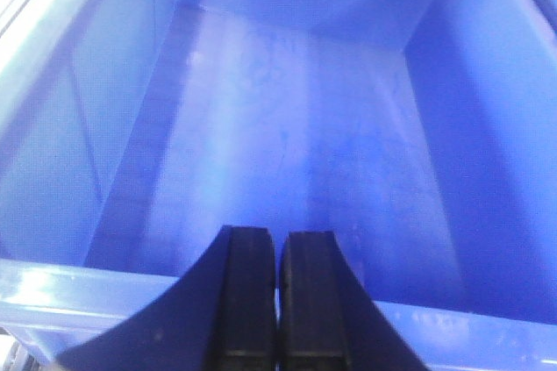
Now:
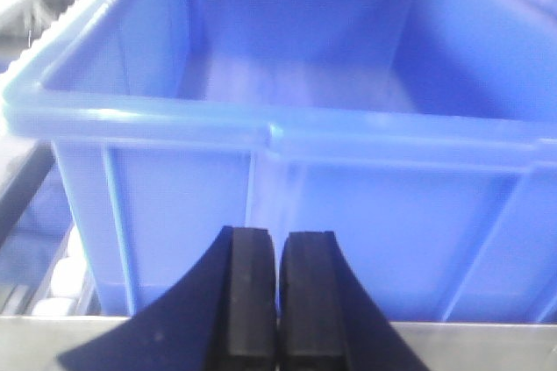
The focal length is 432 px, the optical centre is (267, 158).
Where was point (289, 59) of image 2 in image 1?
[290, 29]
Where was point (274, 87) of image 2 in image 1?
[267, 70]
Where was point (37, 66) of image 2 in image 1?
out of view
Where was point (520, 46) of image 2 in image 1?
[549, 117]
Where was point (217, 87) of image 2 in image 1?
[203, 64]
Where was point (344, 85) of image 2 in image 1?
[345, 74]
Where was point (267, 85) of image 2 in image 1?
[260, 67]
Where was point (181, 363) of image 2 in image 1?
on the gripper
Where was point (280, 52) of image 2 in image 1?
[280, 20]
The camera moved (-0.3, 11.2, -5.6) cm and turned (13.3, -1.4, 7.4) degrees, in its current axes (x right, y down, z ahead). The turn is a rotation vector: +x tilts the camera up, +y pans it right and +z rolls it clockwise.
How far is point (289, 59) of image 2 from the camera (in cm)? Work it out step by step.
Same point in image 1: (290, 29)
Lens distortion: small
Without the rotation = (290, 29) rotated by (-13.3, 1.4, -7.4) degrees = (290, 130)
Shift in y = 130 - 59 = 71 px
Pixels from centre = 130 - 158 = -28 px
Depth = (focal length * move down - pixels from centre * move ahead) / shift = (432 * 11.2 - (-28) * (-5.6)) / 71 = (4838.4 - 156.8) / 71 = 4681.6 / 71 = 65.9 cm
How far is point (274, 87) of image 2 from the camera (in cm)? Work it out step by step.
Same point in image 1: (267, 70)
Lens distortion: small
Without the rotation = (267, 70) rotated by (-13.3, 1.4, -7.4) degrees = (273, 171)
Shift in y = 171 - 87 = 84 px
Pixels from centre = 171 - 158 = 13 px
Depth = (focal length * move down - pixels from centre * move ahead) / shift = (432 * 11.2 - 13 * (-5.6)) / 84 = (4838.4 - (-72.8)) / 84 = 4911.2 / 84 = 58.5 cm
